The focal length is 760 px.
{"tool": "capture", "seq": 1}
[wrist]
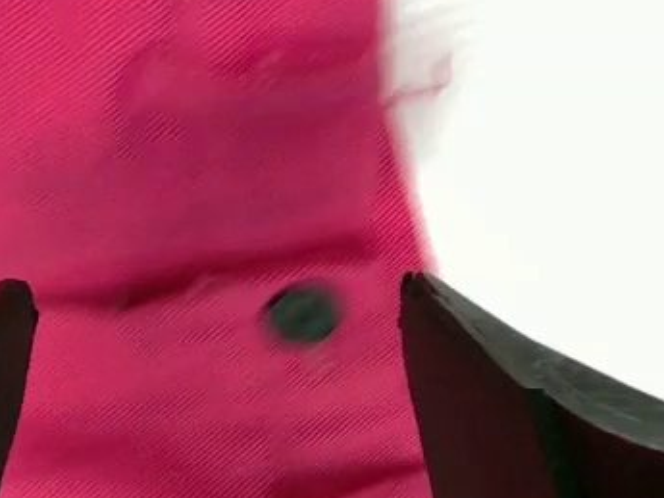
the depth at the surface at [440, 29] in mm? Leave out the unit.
187
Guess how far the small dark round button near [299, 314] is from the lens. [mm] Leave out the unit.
208
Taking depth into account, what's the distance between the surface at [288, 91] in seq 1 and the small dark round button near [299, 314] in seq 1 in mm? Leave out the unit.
61
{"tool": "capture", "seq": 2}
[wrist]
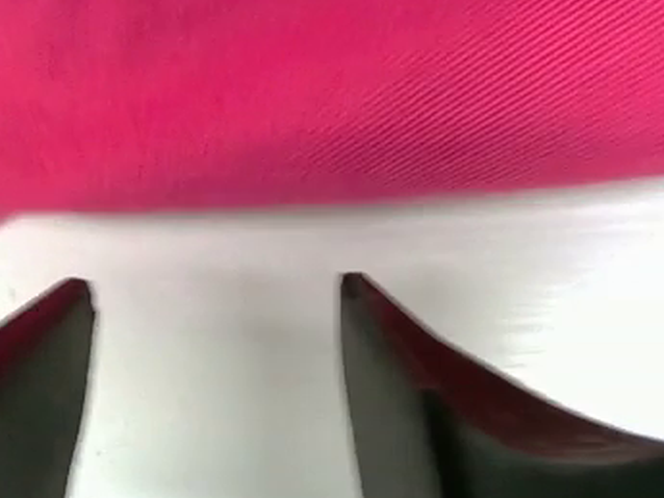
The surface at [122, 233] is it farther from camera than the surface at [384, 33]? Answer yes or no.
yes
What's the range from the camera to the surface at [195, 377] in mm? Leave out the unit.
240
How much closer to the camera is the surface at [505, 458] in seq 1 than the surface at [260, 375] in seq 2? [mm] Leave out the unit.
139
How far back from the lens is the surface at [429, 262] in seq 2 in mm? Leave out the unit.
214
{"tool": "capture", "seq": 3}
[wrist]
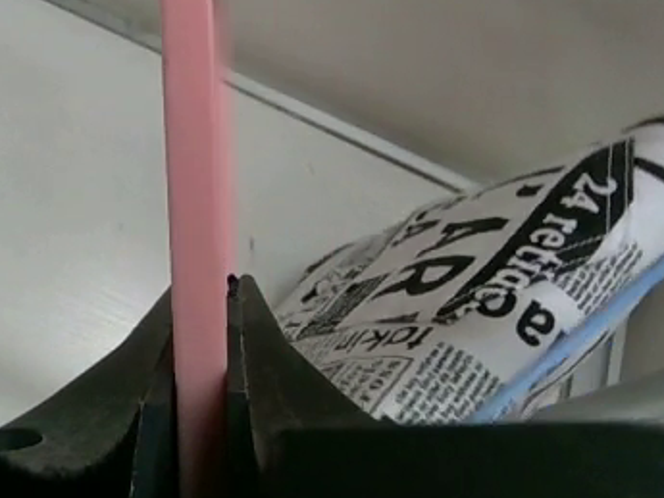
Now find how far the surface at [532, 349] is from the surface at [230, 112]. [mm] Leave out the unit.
385
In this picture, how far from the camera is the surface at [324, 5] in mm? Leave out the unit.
540
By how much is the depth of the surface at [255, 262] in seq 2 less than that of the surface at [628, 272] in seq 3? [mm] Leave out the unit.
69
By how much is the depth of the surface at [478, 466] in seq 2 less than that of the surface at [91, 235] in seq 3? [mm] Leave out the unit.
465
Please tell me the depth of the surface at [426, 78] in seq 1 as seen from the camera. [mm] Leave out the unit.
193
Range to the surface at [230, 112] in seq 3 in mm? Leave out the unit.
608
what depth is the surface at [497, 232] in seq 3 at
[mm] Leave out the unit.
324
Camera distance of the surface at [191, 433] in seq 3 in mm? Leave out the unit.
92
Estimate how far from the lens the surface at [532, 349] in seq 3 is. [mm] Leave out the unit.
287
